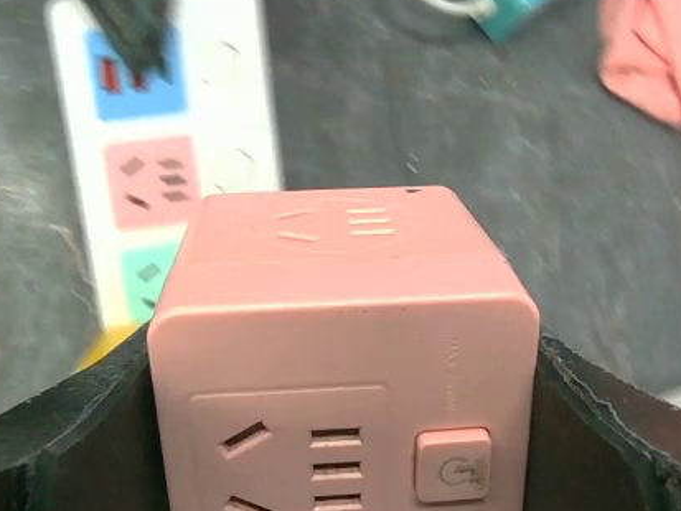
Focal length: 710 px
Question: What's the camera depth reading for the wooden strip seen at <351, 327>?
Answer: No wooden strip visible.

Question: Point to the strip.
Answer: <155, 157>

Question: What distance is point <309, 332> from the camera at?
Answer: 10.5 cm.

Question: Estimate the distance from the camera to the pink cube seen at <337, 404>.
Answer: 10.9 cm.

